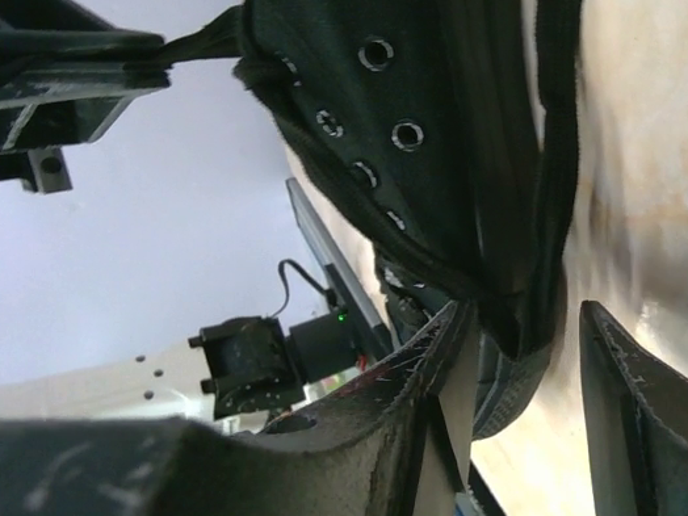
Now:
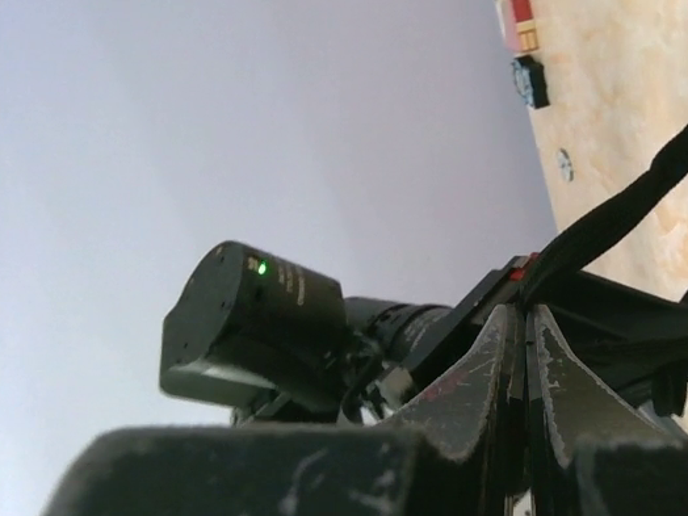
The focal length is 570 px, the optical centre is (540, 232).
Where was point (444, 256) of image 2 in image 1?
hidden
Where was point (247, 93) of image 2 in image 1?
out of view
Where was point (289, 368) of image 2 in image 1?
moved
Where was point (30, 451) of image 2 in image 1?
out of view
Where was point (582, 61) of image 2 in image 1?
out of view
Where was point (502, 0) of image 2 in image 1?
out of view
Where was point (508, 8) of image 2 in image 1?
out of view
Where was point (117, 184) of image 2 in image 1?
out of view
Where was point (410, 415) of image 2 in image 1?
on the gripper
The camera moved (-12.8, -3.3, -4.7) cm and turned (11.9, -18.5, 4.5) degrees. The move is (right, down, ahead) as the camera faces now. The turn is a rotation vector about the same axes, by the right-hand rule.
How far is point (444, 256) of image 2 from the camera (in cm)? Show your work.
Same point in image 1: hidden, so can't triangulate
Estimated depth ≈ 81.9 cm
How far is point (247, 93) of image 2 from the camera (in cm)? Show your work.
Same point in image 1: out of view, so can't triangulate
Estimated depth ≈ 69.1 cm
